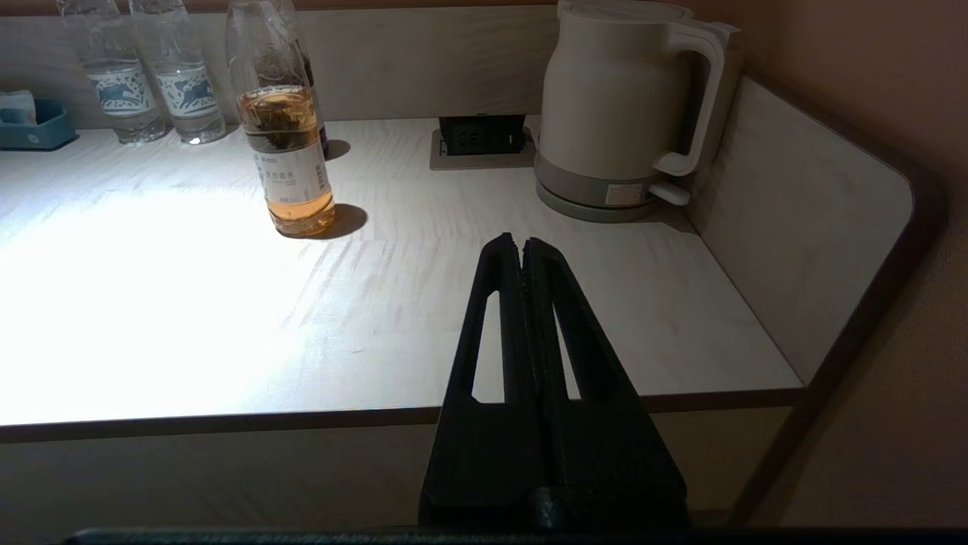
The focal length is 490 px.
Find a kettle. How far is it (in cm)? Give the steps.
Position in the image: (609, 163)
Edges: (543, 96), (722, 129)
Size in the image = √((722 − 543)² + (129 − 96)²) = 182 px
Real size ≈ 16.8 cm
Distance = focal length × real size / size in the image = 490 × 16.8 / 182 = 45.2 cm
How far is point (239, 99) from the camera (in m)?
0.413
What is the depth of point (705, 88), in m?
0.395
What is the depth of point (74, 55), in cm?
65.9
